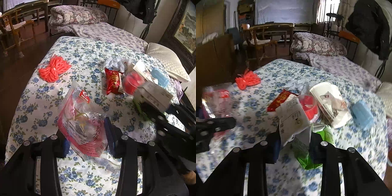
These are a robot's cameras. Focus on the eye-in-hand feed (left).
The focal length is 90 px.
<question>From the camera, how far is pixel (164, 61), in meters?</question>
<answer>0.496 m</answer>
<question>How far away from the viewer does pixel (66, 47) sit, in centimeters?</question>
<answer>25.3 cm</answer>
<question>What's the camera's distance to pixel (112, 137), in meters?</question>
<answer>0.079 m</answer>
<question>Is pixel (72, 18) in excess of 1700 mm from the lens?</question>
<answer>No</answer>
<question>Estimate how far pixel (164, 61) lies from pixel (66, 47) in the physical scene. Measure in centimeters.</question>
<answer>62.5 cm</answer>
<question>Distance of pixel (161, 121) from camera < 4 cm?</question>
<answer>No</answer>
